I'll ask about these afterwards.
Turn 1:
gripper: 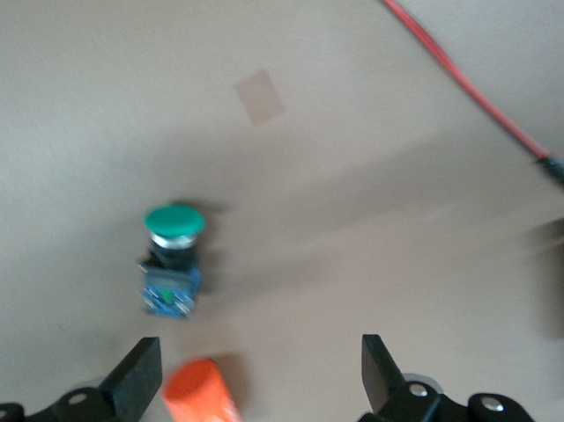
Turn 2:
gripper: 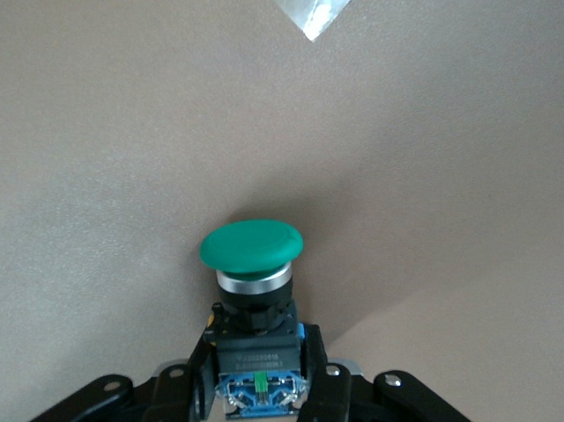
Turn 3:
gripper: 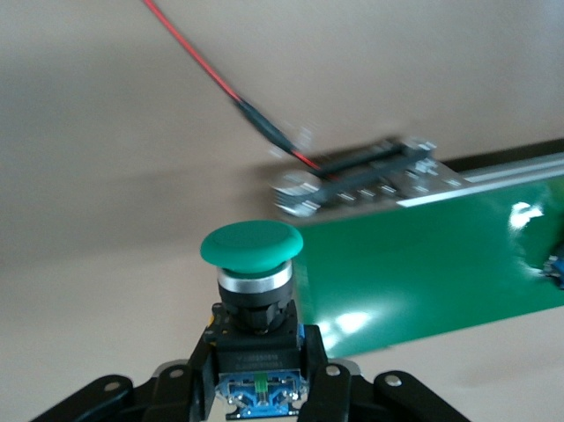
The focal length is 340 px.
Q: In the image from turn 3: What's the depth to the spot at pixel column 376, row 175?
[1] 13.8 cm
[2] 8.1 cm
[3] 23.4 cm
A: 3
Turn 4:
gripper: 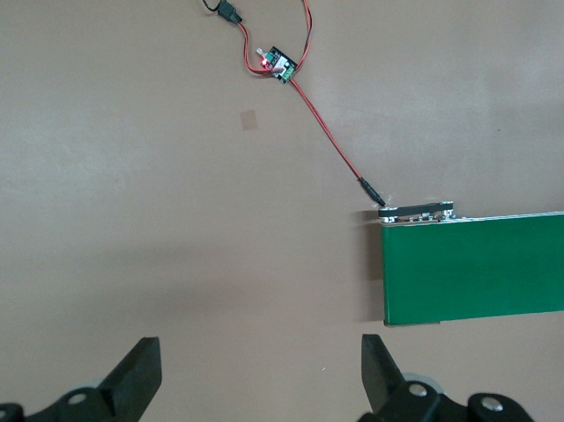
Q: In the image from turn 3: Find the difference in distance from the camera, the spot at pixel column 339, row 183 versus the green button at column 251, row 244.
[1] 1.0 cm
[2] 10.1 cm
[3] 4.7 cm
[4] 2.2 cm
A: 2
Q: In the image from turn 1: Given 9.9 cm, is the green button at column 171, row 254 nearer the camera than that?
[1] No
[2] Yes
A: 1
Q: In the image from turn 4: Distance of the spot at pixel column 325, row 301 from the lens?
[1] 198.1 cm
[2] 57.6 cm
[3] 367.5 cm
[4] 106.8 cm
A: 2
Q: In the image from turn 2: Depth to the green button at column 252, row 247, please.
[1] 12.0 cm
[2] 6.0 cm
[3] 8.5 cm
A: 1
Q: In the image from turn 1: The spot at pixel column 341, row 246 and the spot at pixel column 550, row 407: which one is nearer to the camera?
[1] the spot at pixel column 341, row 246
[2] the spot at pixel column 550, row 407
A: 1
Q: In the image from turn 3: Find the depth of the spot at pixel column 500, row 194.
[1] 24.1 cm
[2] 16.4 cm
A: 1
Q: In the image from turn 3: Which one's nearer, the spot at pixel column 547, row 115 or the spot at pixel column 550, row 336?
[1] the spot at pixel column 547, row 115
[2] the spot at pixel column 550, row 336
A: 1
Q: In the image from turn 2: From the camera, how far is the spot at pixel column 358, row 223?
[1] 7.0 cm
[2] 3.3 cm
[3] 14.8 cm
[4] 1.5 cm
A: 3
